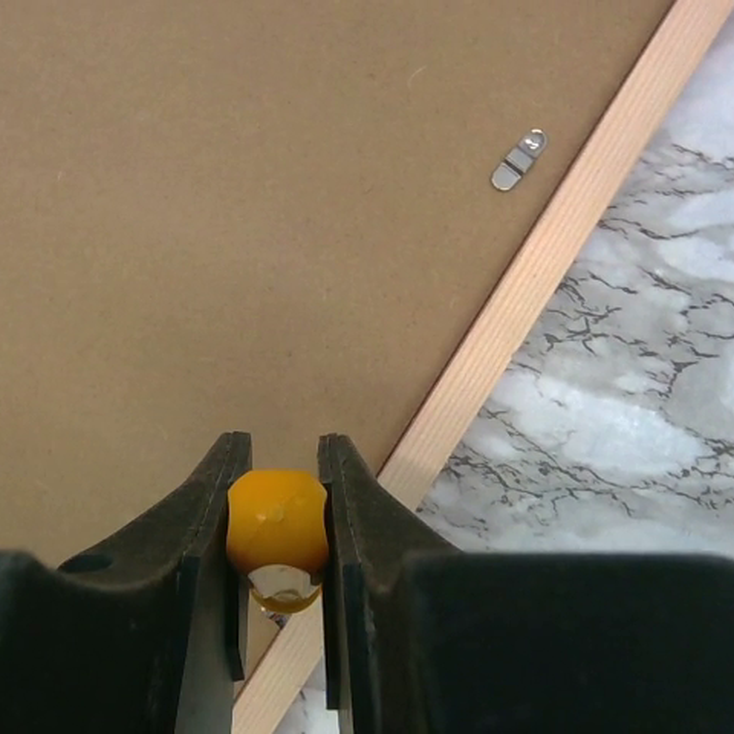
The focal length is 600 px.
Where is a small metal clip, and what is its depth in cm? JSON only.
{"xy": [516, 164], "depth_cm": 19.4}
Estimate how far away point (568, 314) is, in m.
0.20
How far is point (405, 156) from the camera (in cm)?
20.1
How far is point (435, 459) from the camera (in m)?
0.19
